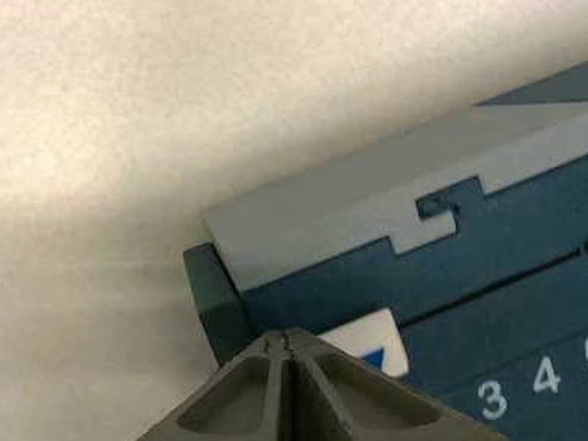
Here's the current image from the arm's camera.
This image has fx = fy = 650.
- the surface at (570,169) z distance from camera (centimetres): 16.1
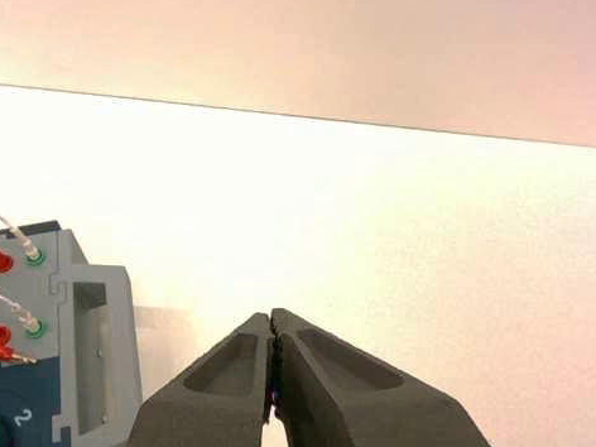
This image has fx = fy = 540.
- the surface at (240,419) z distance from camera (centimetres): 7.8
